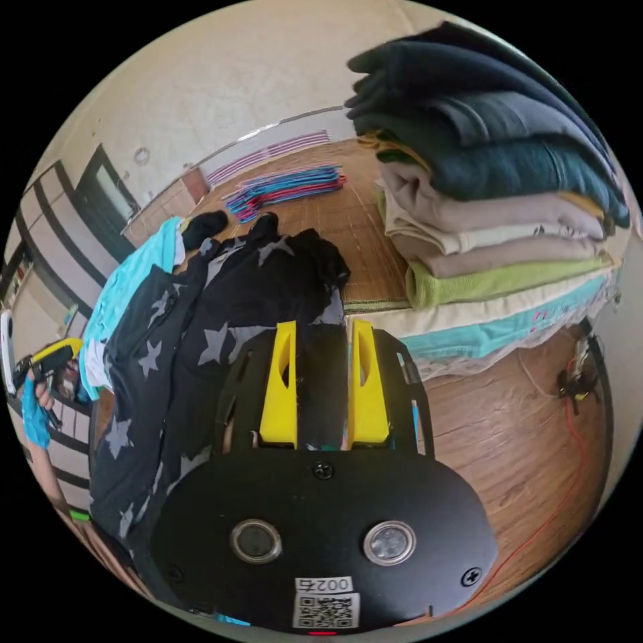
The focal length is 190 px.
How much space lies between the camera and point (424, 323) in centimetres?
20.9

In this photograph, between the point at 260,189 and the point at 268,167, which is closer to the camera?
the point at 260,189

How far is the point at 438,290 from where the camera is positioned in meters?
0.185

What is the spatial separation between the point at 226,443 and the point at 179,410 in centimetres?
24.4

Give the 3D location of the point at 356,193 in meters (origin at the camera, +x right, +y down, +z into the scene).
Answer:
(0.092, -0.357, 0.434)

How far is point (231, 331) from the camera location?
239 mm

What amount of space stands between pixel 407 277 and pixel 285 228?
311 millimetres

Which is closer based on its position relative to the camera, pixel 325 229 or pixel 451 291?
pixel 451 291

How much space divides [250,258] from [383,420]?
29.9 cm

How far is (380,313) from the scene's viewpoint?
22.5 centimetres

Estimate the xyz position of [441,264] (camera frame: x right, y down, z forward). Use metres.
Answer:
(0.130, -0.065, 0.175)

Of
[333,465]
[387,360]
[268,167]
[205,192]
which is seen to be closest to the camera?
[333,465]

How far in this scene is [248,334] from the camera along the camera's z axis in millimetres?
229

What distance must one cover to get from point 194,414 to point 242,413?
21.1cm

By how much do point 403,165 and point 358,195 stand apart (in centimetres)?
30.6

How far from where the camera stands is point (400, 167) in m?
0.170

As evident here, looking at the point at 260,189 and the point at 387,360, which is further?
the point at 260,189

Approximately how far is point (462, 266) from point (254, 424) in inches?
9.26

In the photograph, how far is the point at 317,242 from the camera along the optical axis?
0.277m

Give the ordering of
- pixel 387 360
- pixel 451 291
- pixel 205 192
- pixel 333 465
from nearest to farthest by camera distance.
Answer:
1. pixel 333 465
2. pixel 387 360
3. pixel 451 291
4. pixel 205 192

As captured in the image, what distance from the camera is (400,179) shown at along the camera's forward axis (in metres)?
0.212

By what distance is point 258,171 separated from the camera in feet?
3.978

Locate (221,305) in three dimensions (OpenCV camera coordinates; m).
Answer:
(-0.160, -0.029, 0.267)
